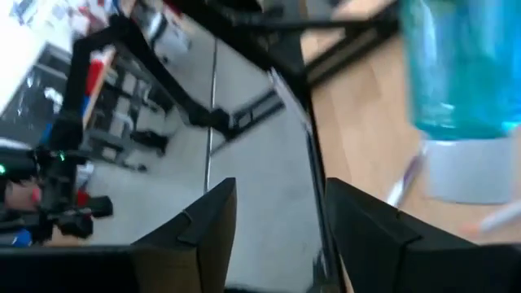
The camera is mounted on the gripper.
**Is the gripper more to the left than the white cap is?**
Yes.

**Tool tip moves 20 in along its heading. Still short of the white cap afterwards?**
No.

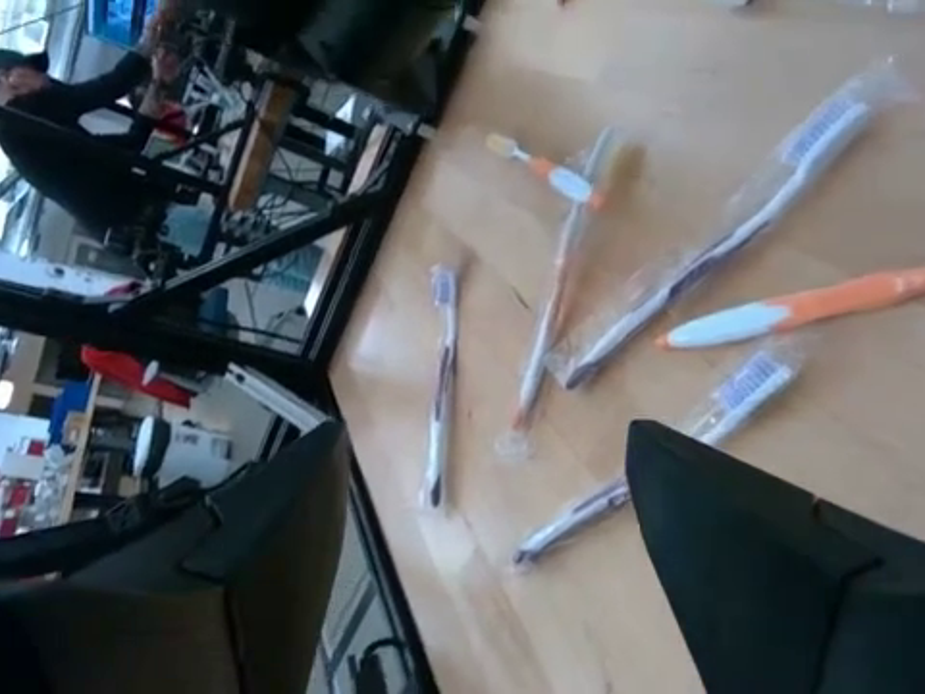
**Is the gripper more to the left than the orange-and-white toothbrush @ (877, 290) is?**
Yes.

**Tool tip moves 2 in along its heading. Still short of the orange-and-white toothbrush @ (877, 290) afterwards?**
Yes.

